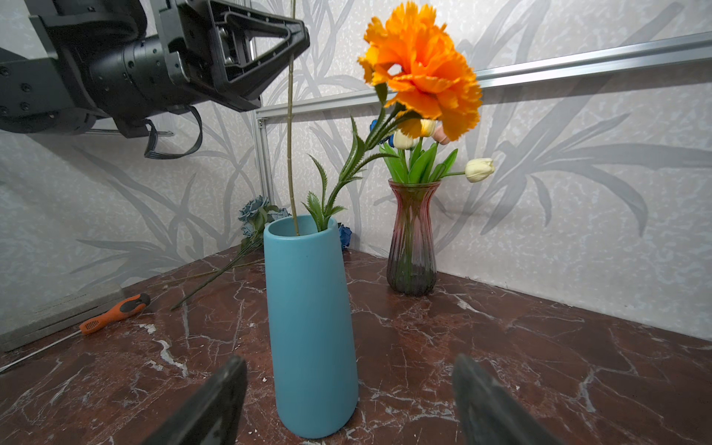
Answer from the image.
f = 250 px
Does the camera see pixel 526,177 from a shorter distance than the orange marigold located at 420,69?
no
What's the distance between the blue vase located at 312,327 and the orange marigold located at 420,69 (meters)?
roughly 0.211 metres
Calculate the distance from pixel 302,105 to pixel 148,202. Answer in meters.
roughly 0.492 metres
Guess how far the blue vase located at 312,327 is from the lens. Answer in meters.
roughly 0.238 metres
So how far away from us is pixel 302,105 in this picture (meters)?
roughly 0.739 metres
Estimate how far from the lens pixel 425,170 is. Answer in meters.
roughly 0.446 metres
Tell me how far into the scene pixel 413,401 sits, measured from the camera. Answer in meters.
roughly 0.309 metres
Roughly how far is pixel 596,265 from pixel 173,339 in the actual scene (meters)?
roughly 0.767 metres
